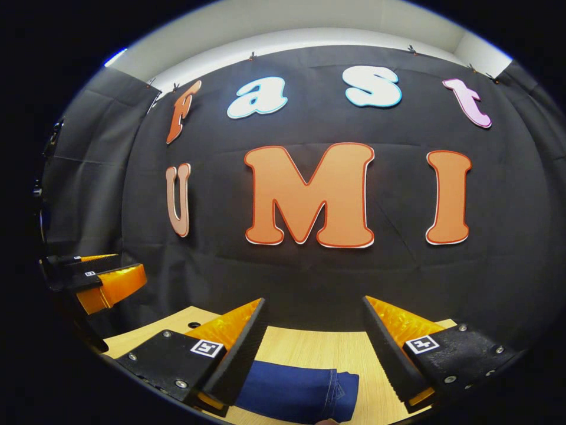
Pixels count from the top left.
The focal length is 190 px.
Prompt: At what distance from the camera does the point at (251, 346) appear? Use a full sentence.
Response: Measured from the camera, the point at (251, 346) is 8.9 centimeters away.

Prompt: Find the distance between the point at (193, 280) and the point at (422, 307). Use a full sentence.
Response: As the crow flies, the point at (193, 280) to the point at (422, 307) is 85.2 centimeters.

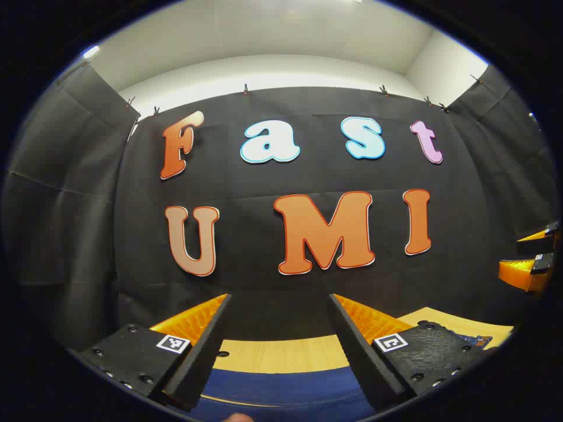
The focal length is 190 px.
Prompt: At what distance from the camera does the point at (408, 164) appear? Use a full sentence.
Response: Measured from the camera, the point at (408, 164) is 78.6 centimeters away.

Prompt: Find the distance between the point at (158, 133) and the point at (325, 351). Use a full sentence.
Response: As the crow flies, the point at (158, 133) to the point at (325, 351) is 150.9 centimeters.

